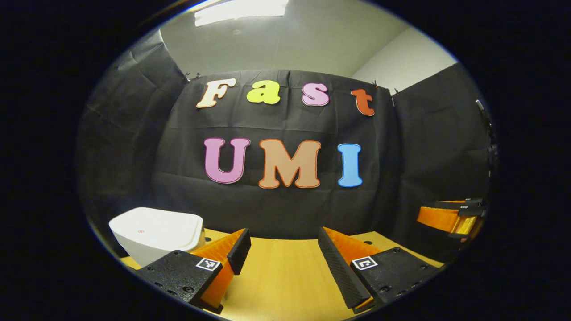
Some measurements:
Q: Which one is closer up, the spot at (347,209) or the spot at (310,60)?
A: the spot at (347,209)
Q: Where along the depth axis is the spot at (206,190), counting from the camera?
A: about 74.4 centimeters
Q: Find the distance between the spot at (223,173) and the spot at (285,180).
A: about 37.0 centimeters
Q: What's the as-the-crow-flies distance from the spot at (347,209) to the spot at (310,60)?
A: about 225.9 centimeters
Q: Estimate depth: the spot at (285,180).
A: about 77.1 centimeters
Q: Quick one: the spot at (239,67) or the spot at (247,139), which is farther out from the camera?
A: the spot at (239,67)
